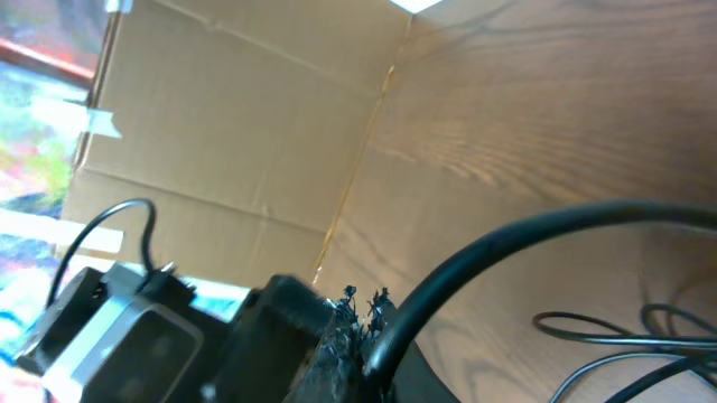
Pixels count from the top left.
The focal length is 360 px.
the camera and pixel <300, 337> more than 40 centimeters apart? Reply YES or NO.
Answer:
NO.
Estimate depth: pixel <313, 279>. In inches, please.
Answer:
Approximately 39.1 inches.
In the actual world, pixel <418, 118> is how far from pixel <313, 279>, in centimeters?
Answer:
Approximately 52.7 centimeters.
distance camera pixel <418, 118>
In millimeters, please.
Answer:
Approximately 713 millimeters.
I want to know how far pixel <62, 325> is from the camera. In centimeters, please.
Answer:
Approximately 20.2 centimeters.
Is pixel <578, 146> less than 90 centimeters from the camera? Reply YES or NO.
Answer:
YES.
